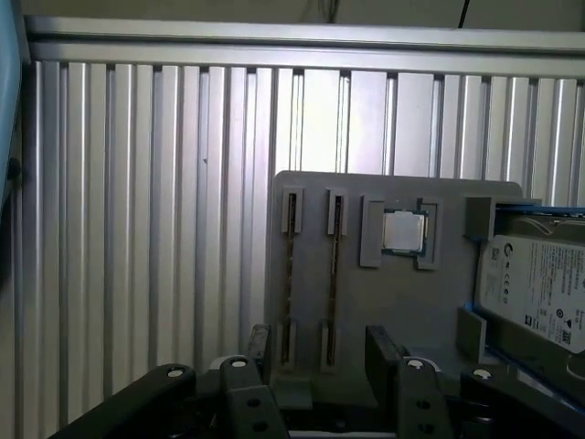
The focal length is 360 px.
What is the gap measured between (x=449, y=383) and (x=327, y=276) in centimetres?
19.4

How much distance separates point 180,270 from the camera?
1.019 feet

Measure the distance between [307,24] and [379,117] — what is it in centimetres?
9.9

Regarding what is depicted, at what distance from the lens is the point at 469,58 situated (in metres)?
0.299

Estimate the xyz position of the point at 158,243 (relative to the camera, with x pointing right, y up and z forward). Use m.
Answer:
(-0.116, -0.017, 0.310)

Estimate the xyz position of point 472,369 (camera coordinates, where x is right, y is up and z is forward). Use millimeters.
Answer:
(54, -44, 107)

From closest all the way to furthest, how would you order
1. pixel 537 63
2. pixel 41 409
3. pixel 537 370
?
pixel 537 370
pixel 537 63
pixel 41 409

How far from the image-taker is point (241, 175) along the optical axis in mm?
306

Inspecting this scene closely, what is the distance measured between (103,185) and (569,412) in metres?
0.328

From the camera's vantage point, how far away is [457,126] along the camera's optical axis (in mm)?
301

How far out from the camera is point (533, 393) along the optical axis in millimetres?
93

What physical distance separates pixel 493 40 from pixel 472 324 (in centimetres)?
23.2

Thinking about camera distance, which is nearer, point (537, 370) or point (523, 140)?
point (537, 370)

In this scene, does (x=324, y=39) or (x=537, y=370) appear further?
(x=324, y=39)

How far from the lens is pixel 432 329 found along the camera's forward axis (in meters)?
0.303

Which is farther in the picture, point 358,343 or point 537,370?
point 358,343

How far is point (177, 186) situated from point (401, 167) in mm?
190

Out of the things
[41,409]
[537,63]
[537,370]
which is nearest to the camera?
[537,370]

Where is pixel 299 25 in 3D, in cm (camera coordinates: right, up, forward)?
(0.5, 16.5, 30.0)

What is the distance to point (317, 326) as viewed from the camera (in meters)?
0.304

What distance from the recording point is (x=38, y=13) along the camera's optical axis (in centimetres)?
30.7

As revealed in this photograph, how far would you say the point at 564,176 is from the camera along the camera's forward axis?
0.303 metres
